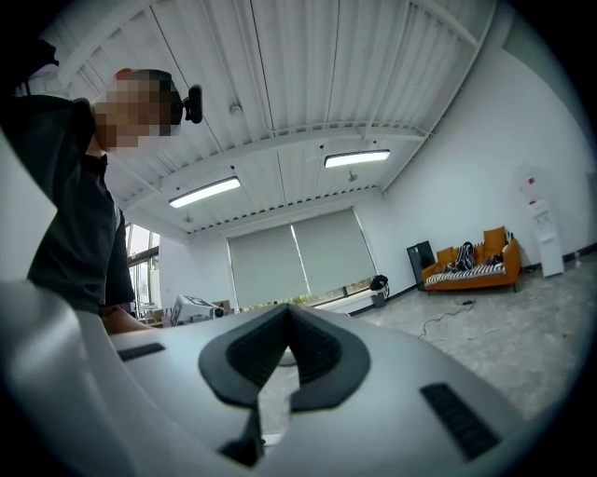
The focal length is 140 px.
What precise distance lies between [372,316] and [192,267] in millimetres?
4583

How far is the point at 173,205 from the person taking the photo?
1823 mm

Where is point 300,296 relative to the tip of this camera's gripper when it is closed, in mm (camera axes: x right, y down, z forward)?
(230, 1396, 3202)

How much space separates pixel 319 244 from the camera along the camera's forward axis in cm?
362.8

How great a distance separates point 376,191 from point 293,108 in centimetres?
333.1

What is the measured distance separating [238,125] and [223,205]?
72.76 inches

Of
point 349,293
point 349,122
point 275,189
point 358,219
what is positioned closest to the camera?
point 349,122

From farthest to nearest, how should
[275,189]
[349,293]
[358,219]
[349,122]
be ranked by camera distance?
1. [358,219]
2. [349,293]
3. [275,189]
4. [349,122]

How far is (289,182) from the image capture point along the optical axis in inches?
107.72

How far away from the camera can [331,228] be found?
12.217ft

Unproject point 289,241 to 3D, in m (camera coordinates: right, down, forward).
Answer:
(-0.057, 0.102, 3.699)

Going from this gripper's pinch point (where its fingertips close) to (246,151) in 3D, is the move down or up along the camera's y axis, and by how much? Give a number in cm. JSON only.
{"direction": "up", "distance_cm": 121.1}

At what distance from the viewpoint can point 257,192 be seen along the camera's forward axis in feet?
9.216

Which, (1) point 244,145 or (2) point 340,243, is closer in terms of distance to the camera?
(1) point 244,145

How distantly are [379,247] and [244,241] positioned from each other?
3.620 meters

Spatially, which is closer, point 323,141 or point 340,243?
point 323,141

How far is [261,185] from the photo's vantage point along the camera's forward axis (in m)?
2.642

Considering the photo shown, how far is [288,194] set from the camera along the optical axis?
124.10 inches

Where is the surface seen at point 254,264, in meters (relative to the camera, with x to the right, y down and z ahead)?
(-0.978, 0.684, 3.569)

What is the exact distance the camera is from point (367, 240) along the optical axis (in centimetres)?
348.3

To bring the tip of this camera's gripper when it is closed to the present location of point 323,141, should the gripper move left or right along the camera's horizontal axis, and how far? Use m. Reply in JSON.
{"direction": "right", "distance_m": 0.450}

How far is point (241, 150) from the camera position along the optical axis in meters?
1.671

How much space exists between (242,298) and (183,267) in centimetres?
195.4

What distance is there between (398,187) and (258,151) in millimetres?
3527

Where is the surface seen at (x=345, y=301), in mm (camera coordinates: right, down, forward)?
(1271, 1503, 3044)

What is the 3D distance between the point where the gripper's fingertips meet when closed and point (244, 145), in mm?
2157
